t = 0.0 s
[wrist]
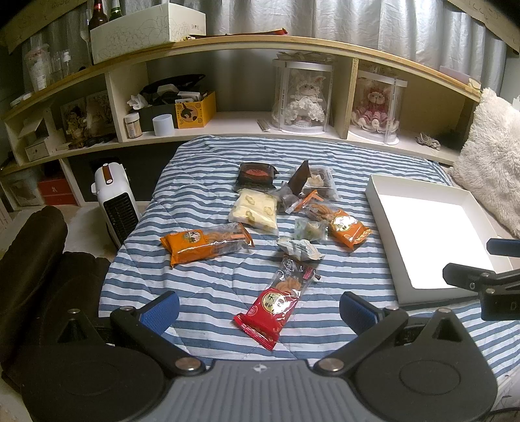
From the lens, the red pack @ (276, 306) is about 292 mm away.
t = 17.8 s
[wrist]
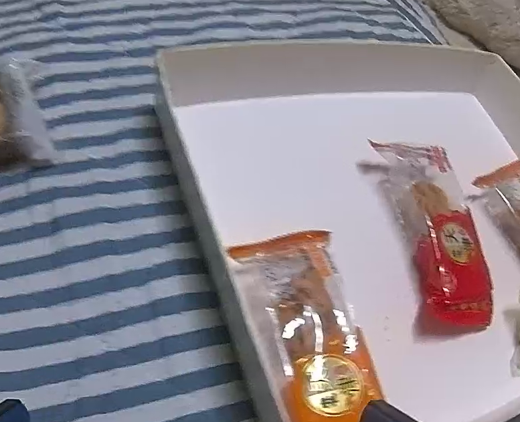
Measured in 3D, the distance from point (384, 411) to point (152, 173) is 229 mm.
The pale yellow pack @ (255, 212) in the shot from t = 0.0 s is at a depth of 404 mm.
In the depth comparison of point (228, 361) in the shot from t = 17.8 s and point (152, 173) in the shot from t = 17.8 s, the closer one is point (228, 361) in the shot from t = 17.8 s.
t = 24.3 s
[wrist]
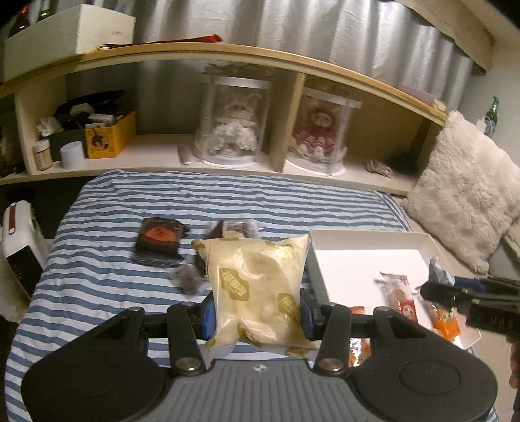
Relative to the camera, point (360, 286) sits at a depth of 399 mm.
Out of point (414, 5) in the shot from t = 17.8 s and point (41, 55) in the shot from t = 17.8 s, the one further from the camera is point (414, 5) in the shot from t = 17.8 s.
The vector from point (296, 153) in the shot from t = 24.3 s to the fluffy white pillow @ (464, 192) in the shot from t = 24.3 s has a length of 496 mm.
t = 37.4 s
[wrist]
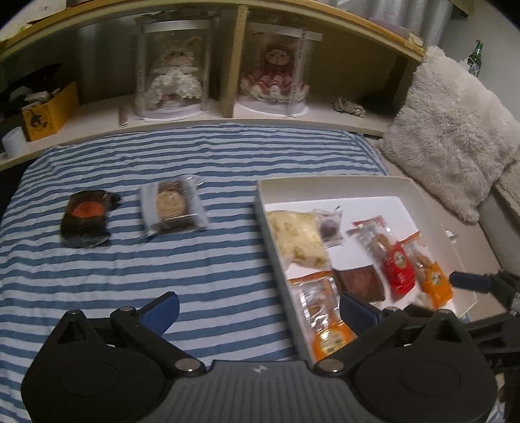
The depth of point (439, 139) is 433 mm.
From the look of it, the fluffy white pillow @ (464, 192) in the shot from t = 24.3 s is 478 mm from the camera.
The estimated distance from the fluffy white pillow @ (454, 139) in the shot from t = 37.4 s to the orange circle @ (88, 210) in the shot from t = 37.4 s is 735 mm.
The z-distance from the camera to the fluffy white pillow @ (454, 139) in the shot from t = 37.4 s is 404 mm.
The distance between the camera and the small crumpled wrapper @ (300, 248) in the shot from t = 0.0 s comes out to 337 mm.
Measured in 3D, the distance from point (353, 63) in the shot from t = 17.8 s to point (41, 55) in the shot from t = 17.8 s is 243 mm.
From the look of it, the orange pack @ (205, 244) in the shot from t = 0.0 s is 345 mm from the camera.
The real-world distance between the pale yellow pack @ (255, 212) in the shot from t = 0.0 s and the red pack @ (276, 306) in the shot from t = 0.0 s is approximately 169 mm.
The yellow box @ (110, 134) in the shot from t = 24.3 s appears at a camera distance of 501 mm.
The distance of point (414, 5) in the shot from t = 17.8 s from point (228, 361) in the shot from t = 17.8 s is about 488 mm.
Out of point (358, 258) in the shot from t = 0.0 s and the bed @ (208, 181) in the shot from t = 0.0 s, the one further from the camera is the bed @ (208, 181) in the shot from t = 0.0 s.
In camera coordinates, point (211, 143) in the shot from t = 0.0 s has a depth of 617 mm.
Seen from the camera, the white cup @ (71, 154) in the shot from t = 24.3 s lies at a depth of 461 mm.
